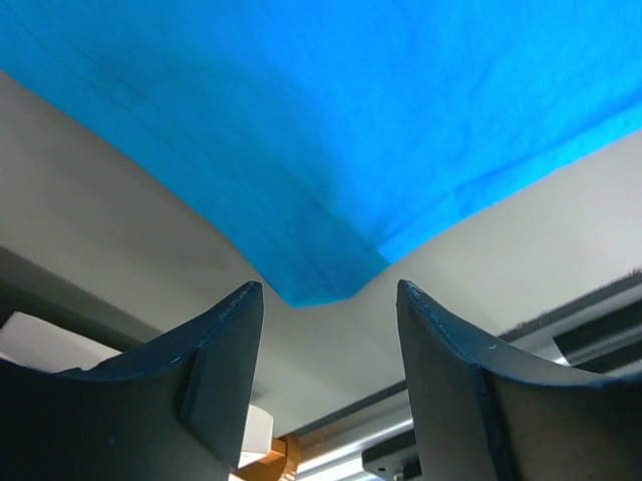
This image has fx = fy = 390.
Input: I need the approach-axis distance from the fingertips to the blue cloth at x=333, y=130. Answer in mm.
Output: 22
